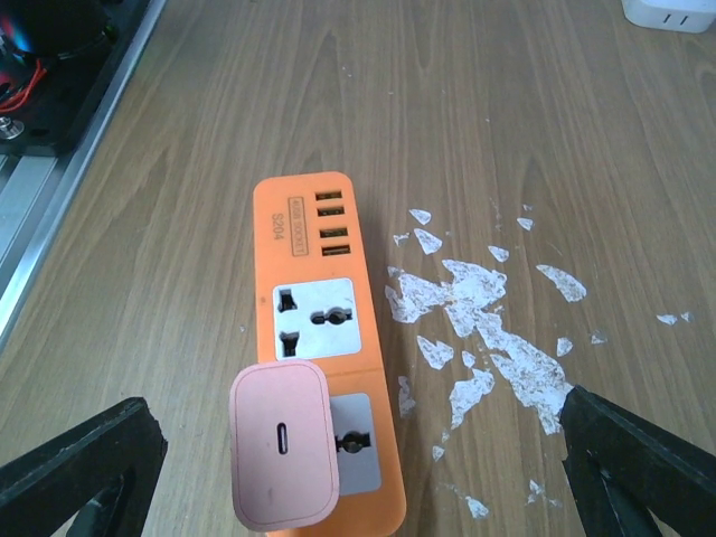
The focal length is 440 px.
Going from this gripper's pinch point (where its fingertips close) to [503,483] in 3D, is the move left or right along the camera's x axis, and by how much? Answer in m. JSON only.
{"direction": "right", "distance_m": 0.059}

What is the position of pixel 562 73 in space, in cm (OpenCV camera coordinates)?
(14.6, -14.2, 31.2)

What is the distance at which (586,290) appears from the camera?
0.735 ft

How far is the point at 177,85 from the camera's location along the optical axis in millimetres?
295

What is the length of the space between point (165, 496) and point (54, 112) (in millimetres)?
235

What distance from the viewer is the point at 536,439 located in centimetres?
18.7

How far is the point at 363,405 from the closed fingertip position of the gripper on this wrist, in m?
0.068

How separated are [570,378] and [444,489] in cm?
7.7

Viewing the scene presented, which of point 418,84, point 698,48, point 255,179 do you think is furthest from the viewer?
point 698,48

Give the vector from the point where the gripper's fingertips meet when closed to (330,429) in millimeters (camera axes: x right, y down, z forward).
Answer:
(-8, 10, 22)

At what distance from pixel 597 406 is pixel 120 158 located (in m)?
0.276

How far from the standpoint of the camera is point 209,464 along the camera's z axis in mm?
179

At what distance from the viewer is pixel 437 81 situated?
30.4 centimetres

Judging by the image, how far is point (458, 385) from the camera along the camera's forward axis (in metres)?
0.198

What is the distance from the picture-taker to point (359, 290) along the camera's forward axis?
186mm

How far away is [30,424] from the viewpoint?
18.5cm

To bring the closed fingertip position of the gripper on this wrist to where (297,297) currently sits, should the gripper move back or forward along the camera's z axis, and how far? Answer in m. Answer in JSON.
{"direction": "forward", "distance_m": 0.088}

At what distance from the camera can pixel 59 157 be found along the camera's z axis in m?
0.261

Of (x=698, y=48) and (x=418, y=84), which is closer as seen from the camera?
(x=418, y=84)

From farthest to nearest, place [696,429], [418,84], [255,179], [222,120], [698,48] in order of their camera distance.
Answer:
[698,48] > [418,84] > [222,120] > [255,179] > [696,429]

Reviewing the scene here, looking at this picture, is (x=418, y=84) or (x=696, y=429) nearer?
(x=696, y=429)

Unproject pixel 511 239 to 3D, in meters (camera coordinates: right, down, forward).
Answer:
(0.083, -0.017, 0.238)

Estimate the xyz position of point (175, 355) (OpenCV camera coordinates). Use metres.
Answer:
(-0.085, 0.039, 0.202)

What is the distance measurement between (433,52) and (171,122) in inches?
7.53

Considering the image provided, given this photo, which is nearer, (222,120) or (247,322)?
(247,322)

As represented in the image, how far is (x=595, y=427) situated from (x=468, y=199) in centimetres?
18.5

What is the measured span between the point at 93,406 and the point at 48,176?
14.7 centimetres
